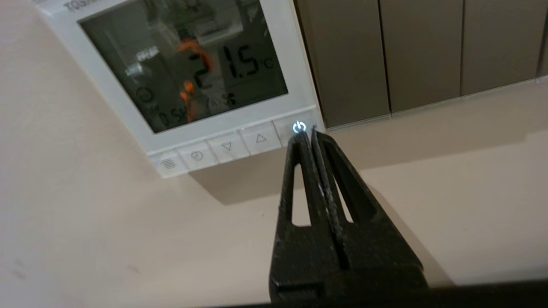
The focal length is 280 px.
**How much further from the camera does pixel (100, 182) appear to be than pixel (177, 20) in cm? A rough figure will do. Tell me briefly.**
6 cm.

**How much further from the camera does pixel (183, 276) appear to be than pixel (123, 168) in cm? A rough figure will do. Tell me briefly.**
6 cm.

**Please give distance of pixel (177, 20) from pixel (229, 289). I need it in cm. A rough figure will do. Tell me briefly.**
I'd say 20 cm.

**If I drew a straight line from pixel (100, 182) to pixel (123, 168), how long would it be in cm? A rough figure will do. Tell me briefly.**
It comes to 2 cm.

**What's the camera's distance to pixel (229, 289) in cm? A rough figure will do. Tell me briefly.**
Roughly 22 cm.

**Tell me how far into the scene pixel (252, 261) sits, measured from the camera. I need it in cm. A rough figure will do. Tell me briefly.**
That's 20 cm.

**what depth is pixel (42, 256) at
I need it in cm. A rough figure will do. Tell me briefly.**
The depth is 20 cm.

